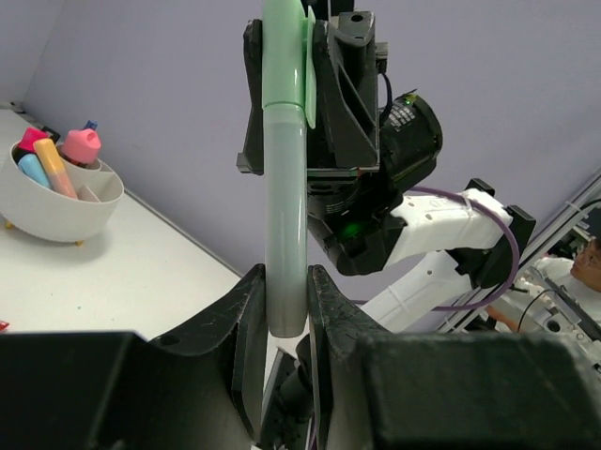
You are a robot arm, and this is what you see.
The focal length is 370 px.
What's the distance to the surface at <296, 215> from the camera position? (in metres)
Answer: Around 0.132 m.
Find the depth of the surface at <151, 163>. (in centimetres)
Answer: Around 79.3 cm.
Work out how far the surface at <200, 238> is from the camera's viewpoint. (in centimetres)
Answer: Around 83.0 cm.
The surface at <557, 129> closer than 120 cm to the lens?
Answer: Yes.
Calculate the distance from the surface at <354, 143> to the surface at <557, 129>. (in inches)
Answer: Around 27.0 in.
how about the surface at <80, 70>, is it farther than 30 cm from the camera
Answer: Yes.
